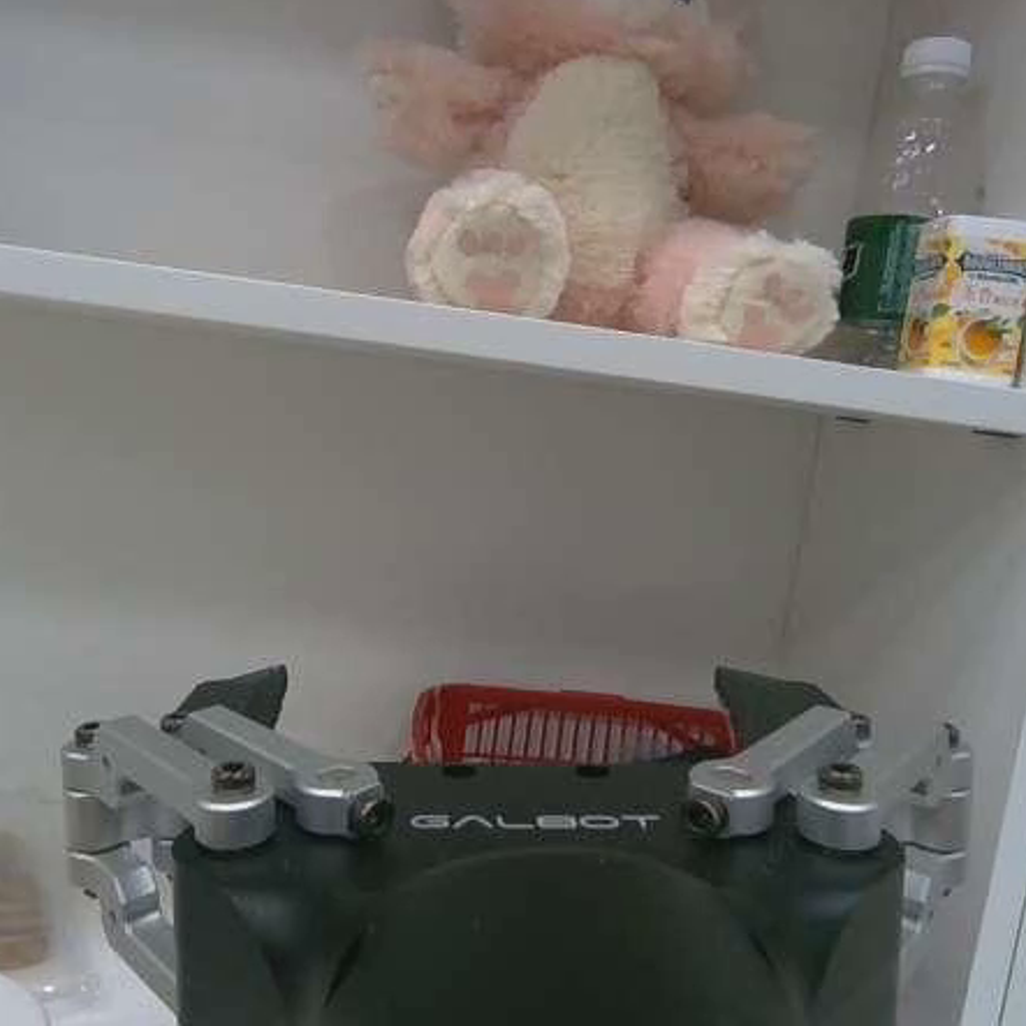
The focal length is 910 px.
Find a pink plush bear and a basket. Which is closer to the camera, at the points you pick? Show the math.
Pink plush bear: pixel (612, 198), depth ≈ 45.9 cm
Basket: pixel (462, 723), depth ≈ 60.5 cm
Comparison: 45.9 < 60.5
Answer: pink plush bear
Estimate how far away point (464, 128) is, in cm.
48.1
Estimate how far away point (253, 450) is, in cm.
59.7
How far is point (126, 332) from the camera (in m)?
0.58
